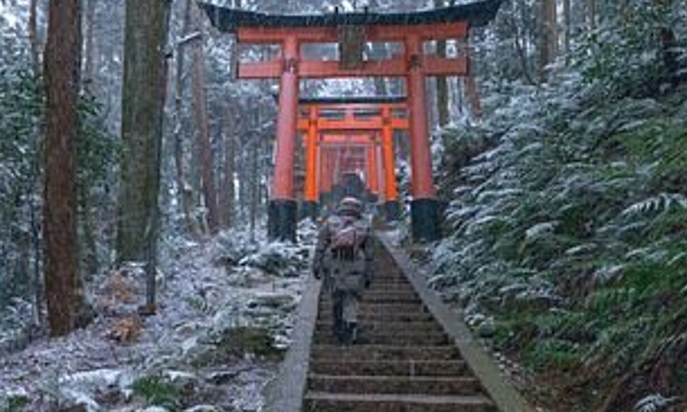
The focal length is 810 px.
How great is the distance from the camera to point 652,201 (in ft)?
21.0

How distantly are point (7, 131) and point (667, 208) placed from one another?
7.89 meters

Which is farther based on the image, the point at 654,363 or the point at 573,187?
the point at 573,187

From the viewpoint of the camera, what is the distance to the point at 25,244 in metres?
13.5

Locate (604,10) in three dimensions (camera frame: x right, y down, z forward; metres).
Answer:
(3.34, -2.55, 11.66)

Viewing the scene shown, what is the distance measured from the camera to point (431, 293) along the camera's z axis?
10291mm

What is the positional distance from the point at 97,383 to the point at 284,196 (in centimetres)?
1019

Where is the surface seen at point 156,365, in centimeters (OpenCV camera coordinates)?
(-163, 140, 684)

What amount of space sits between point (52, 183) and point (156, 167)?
162 cm

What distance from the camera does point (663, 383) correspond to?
5.31 metres

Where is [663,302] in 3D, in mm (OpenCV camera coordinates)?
(2085, 663, 5836)

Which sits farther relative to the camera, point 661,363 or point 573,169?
point 573,169

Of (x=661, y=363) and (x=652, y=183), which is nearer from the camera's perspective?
(x=661, y=363)

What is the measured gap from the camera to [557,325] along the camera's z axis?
23.6ft

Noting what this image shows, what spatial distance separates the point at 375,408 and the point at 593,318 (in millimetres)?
1970

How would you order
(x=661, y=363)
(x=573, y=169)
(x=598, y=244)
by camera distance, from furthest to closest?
(x=573, y=169) → (x=598, y=244) → (x=661, y=363)

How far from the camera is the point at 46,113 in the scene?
873cm

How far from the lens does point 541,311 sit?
8.00 meters

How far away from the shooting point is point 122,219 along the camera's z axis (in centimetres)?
1152

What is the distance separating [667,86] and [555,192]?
226cm

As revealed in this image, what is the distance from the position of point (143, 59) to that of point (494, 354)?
22.2 ft

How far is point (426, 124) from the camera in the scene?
16.1 m

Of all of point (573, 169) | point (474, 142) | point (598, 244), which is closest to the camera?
point (598, 244)
